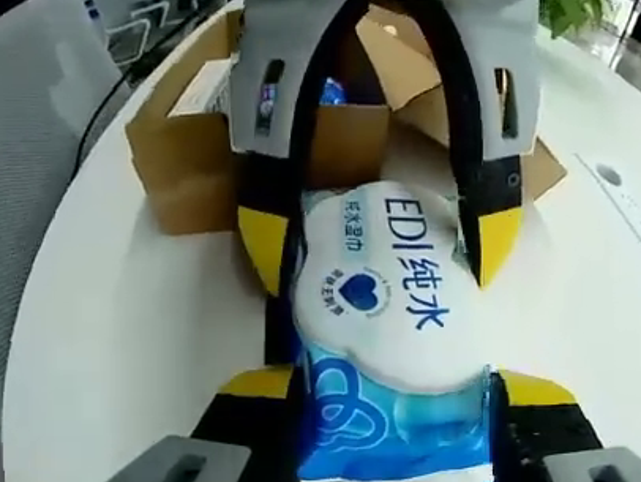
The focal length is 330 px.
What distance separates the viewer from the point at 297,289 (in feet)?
0.404

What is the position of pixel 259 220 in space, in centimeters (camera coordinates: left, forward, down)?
(2.4, 12.7, -0.8)

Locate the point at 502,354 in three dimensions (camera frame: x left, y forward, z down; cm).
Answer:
(-10.3, 16.6, 7.0)

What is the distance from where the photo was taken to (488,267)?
12.6 centimetres

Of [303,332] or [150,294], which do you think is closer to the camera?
[303,332]

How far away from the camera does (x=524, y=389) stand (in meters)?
0.078

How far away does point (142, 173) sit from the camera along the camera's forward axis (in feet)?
0.601

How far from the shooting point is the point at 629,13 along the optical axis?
280.4 centimetres

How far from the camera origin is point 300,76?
0.102 meters

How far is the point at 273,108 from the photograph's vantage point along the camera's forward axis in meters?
0.108

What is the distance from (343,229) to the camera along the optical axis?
0.463 feet

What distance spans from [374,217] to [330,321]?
0.055 meters

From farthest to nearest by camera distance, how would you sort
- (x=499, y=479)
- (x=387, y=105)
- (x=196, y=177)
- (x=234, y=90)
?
(x=196, y=177), (x=387, y=105), (x=234, y=90), (x=499, y=479)

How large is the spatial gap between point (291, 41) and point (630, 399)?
0.900 feet

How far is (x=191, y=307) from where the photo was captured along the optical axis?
19.3 cm

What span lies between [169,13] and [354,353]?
2.879 meters

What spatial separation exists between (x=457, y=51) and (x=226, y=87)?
0.218 m

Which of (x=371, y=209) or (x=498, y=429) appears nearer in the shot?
(x=498, y=429)

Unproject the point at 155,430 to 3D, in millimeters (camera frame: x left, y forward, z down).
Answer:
(95, 144, 101)

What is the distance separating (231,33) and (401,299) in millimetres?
402

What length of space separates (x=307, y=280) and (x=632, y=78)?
5.592 m

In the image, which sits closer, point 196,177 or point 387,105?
point 387,105

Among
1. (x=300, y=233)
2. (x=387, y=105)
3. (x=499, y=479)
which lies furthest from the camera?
(x=387, y=105)
